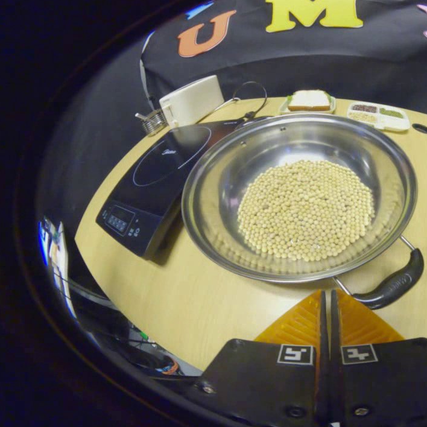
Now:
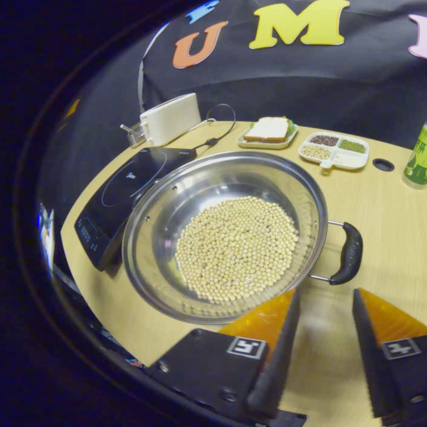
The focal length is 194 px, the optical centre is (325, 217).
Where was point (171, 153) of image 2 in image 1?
[214, 125]
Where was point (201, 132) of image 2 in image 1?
[231, 110]
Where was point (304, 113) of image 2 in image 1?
[333, 87]
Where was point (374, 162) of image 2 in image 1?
[414, 126]
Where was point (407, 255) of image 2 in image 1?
out of view
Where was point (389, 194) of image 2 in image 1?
out of view
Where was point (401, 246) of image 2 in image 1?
out of view
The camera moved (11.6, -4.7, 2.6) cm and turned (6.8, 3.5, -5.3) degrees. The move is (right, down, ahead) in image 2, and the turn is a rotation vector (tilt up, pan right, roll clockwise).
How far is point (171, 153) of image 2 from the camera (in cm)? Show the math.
Match in image 1: (214, 125)
Lens distortion: too large to triangulate
Estimated depth ≈ 32.4 cm
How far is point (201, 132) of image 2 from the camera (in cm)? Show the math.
Match in image 1: (231, 110)
Lens distortion: too large to triangulate
Estimated depth ≈ 51.2 cm
